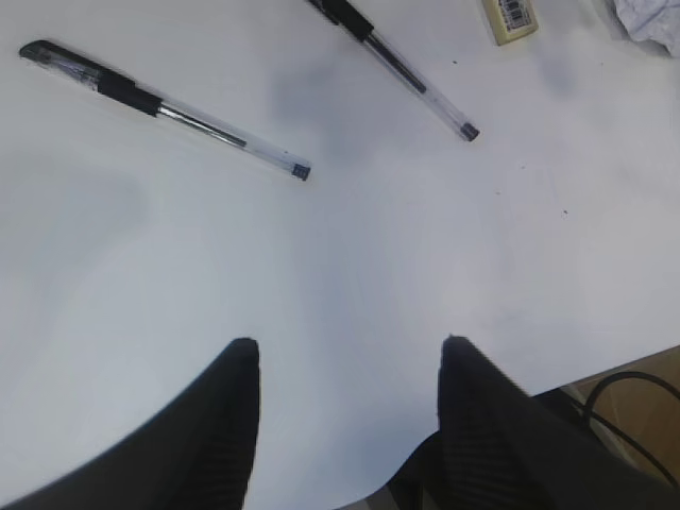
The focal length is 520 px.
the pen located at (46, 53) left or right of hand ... Left
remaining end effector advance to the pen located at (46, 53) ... 0.169 metres
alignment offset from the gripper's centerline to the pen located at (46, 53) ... 0.146 metres left, 0.064 metres up
